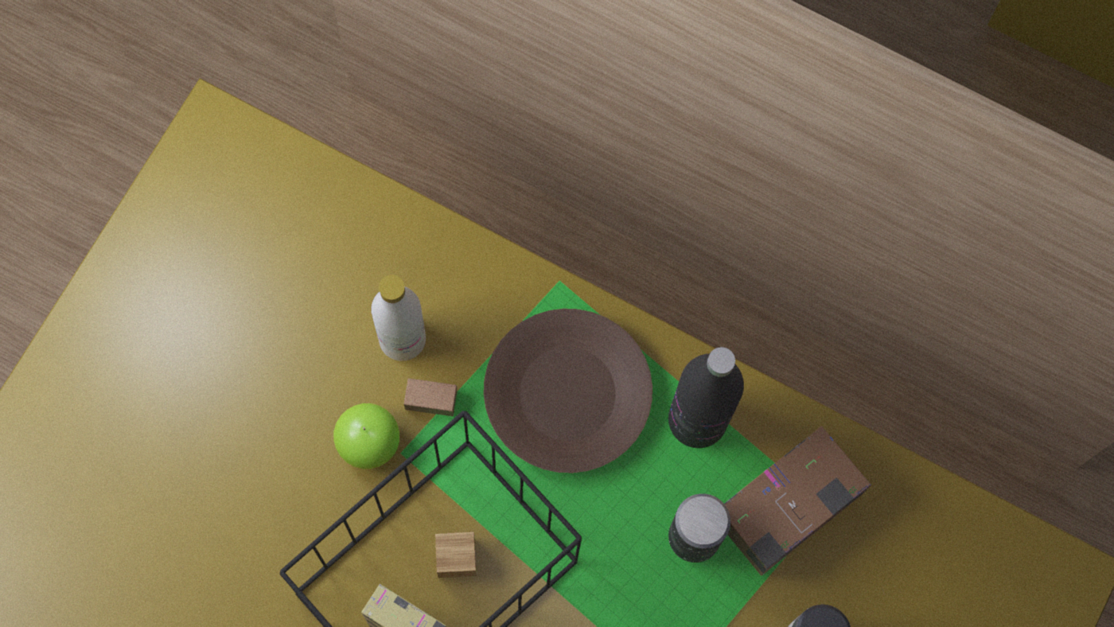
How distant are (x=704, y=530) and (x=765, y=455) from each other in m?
0.191

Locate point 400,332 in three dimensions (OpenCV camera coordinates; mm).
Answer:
(-189, 23, 2408)

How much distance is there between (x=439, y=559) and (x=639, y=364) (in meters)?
0.356

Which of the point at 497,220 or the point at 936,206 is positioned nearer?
the point at 936,206

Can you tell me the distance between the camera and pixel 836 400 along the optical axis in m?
3.289

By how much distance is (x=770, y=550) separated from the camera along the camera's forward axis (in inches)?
95.17

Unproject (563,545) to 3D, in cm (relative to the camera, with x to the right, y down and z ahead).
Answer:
(0.8, 28.8, 247.2)

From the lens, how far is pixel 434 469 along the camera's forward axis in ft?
8.185

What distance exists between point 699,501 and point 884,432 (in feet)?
3.199

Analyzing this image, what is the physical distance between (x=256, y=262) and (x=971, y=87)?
1.448m

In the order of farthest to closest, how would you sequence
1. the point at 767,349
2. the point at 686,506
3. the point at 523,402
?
1. the point at 767,349
2. the point at 523,402
3. the point at 686,506

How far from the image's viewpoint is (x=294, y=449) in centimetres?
250.7

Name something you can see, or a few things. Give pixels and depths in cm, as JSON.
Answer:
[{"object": "plate", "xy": [567, 391], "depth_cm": 252.9}]

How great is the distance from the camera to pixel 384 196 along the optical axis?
2.601 m

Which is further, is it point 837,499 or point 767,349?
point 767,349

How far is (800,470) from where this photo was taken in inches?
96.25

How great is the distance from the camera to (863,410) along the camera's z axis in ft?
10.778

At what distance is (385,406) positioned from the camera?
2.524 m
